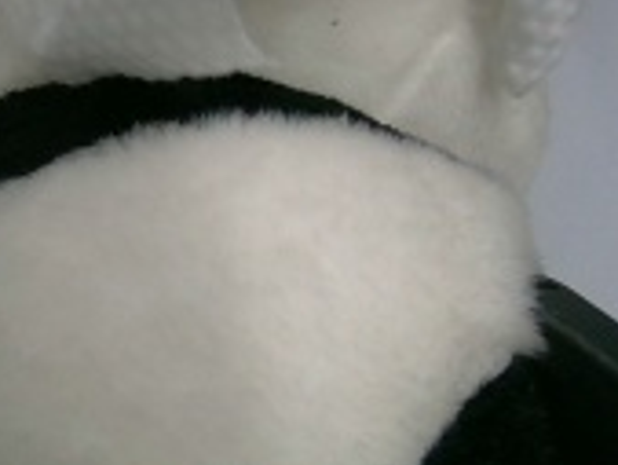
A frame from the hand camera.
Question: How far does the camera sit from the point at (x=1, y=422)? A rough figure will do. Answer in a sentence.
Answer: It's 73 millimeters away.

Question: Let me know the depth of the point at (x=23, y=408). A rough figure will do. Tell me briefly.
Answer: Close to 74 millimeters.

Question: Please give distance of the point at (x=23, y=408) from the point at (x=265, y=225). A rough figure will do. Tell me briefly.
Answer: Looks like 32 millimeters.

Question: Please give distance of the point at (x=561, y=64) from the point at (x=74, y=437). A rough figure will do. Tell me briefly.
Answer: Best guess: 253 millimeters.

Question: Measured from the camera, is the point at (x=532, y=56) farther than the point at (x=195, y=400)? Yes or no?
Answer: Yes

